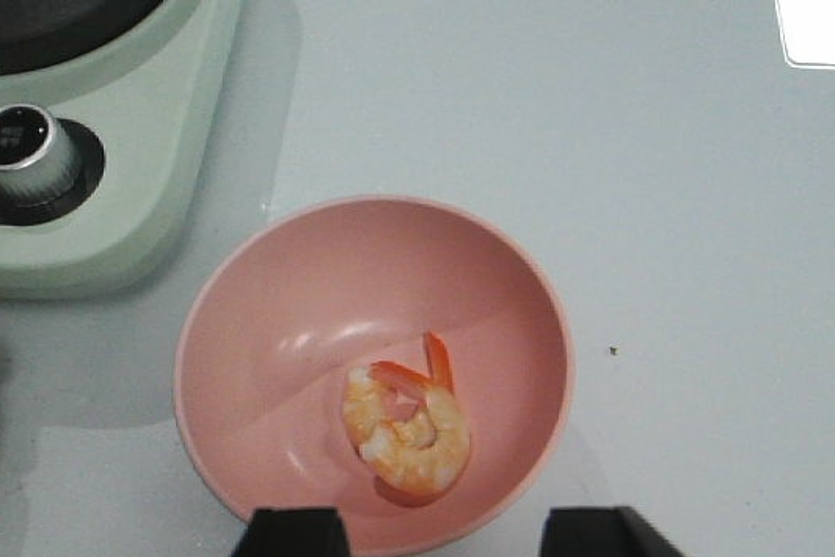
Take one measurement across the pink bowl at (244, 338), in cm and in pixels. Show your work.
Real span: about 13.4 cm
Edges: (192, 311), (558, 436)
Apparent span = sqrt((558 - 192)^2 + (436 - 311)^2) = 387 px
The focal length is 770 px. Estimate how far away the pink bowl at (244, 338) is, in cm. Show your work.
Distance from the camera = focal length * real span / apparent span = 770 * 13.4 / 387 = 26.7 cm
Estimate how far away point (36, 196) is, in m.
0.290
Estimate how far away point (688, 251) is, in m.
0.349
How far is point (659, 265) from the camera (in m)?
0.346
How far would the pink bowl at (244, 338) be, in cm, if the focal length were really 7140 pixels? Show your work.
Distance from the camera = focal length * real span / apparent span = 7140 * 13.4 / 387 = 247.2 cm
